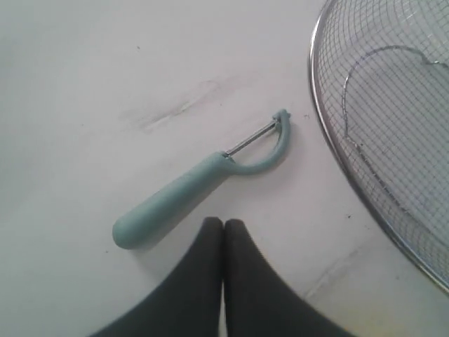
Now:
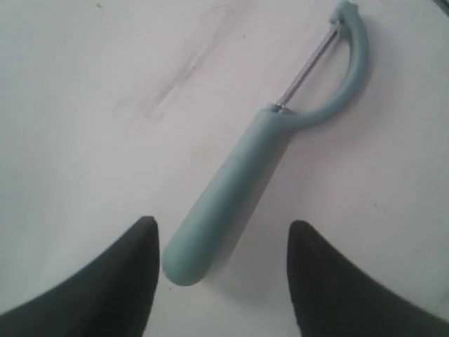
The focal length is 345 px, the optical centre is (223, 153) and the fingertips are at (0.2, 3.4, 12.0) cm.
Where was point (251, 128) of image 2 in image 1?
[206, 161]
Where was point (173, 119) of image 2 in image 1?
[157, 137]
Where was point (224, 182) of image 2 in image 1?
[178, 186]
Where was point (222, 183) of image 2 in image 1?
[176, 187]
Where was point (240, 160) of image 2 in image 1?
[193, 177]
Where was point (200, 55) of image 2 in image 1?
[190, 104]
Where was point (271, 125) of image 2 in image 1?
[219, 163]
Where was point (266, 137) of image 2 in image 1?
[213, 169]
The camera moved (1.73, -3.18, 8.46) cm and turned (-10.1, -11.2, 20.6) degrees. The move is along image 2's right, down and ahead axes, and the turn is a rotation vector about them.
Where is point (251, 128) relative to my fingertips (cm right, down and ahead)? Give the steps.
In image 1: (206, 161)
Lens distortion: small
Without the rotation = (206, 161) rotated by (10.1, 11.2, -20.6) degrees = (266, 94)
Shift in y = 94 − 128 = -34 px
Pixels from centre = 94 − 153 = -59 px
Depth = (focal length × move down − pixels from centre × move ahead) ÷ shift = (345 × (-3.18) − (-59) × 8.46) ÷ (-34) = (-1097.1 − (-499.14)) ÷ (-34) = -597.96 ÷ (-34) = 17.6 cm
Right of the camera = (x − centre x) × depth ÷ focal length = (251 − 223) × 17.6 ÷ 345 = 1.4 cm
Down from the camera = (y − centre y) × depth ÷ focal length = (128 − 153) × 17.6 ÷ 345 = -1.3 cm
Offset = (right, down, depth) − fingertips = (1.4, -1.3, 17.6) − (0.2, 3.4, 12.0) = (1.2, -4.7, 5.6) cm
Between the fingers? no
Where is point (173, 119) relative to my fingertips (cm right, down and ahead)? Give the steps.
In image 1: (157, 137)
Lens distortion: small
Without the rotation = (157, 137) rotated by (10.1, 11.2, -20.6) degrees = (211, 89)
Shift in x = 211 − 173 = 38 px
Pixels from centre = 211 − 223 = -12 px
Depth = (focal length × move right − pixels from centre × move ahead) ÷ shift = (345 × 1.73 − (-12) × 8.46) ÷ 38 = (596.85 − (-101.52)) ÷ 38 = 698.37 ÷ 38 = 18.4 cm
Right of the camera = (x − centre x) × depth ÷ focal length = (173 − 223) × 18.4 ÷ 345 = -2.7 cm
Down from the camera = (y − centre y) × depth ÷ focal length = (119 − 153) × 18.4 ÷ 345 = -1.8 cm
Offset = (right, down, depth) − fingertips = (-2.7, -1.8, 18.4) − (0.2, 3.4, 12.0) = (-2.9, -5.2, 6.4) cm
Between the fingers? no
